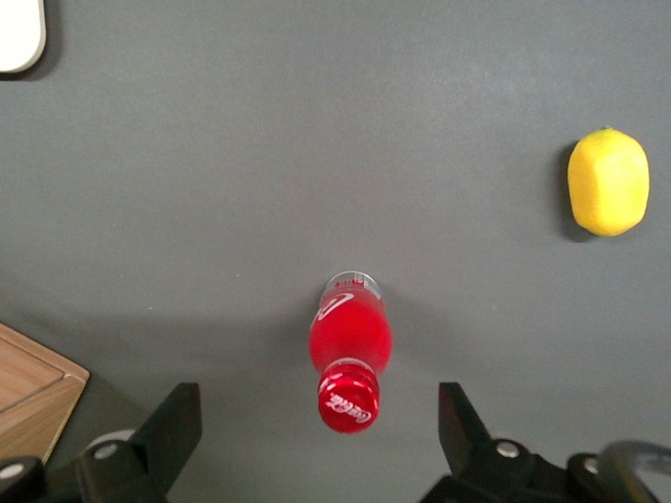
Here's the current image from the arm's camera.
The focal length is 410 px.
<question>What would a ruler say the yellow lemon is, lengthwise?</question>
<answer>8.2 centimetres</answer>
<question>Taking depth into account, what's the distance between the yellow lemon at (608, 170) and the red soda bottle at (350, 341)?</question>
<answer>23.5 centimetres</answer>
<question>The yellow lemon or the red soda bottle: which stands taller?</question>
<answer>the red soda bottle</answer>
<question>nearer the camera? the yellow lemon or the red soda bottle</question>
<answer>the red soda bottle</answer>
